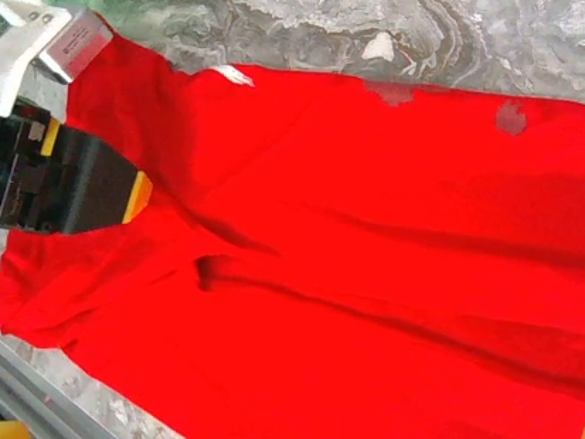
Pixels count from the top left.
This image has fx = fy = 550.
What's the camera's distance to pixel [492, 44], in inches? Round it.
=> about 11 in
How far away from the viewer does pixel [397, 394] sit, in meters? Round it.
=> about 0.26 m
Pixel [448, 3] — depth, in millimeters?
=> about 306 mm
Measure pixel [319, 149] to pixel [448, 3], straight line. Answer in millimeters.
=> about 107 mm
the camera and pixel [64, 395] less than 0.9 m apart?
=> yes
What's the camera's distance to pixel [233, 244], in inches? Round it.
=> about 13 in
